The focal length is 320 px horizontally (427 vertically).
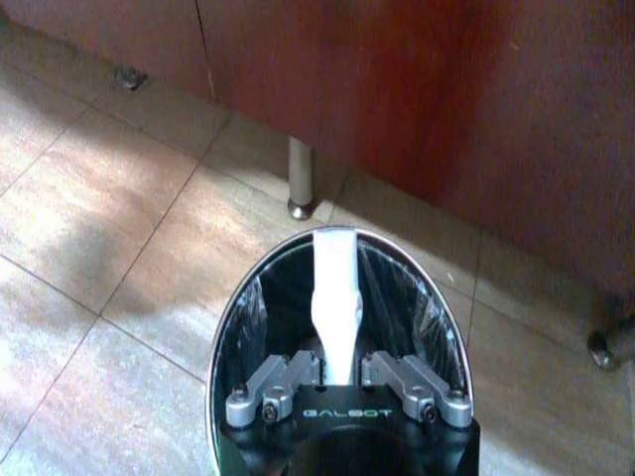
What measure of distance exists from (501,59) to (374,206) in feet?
1.216

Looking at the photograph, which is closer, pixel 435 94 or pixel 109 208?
pixel 435 94

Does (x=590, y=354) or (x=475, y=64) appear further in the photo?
(x=590, y=354)

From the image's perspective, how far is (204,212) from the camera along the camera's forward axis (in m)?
0.635

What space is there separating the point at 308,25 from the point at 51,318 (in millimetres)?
534

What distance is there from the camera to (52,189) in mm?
631

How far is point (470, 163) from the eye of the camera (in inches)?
15.39

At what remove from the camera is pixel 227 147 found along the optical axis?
71.0 cm

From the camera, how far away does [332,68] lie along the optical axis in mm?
393

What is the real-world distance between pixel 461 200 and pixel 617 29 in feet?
0.635

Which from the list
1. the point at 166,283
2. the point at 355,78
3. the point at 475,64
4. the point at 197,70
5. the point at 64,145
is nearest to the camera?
the point at 475,64

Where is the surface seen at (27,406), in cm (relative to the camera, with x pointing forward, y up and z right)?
(47.2, -17.7, -42.8)

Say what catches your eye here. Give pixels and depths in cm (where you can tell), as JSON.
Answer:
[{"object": "long white tube", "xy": [334, 288]}, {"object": "black trash bin", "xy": [397, 306]}, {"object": "metal leg", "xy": [298, 178], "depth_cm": 59.1}, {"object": "dark wooden cabinet", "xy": [427, 99], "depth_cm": 36.8}]

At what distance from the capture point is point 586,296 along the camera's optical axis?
2.034 ft

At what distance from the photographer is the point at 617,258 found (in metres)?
0.386

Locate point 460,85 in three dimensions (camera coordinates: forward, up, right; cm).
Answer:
(34.4, 12.7, 15.0)

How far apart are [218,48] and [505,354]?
1.937 ft

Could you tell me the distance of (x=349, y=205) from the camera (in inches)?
26.28
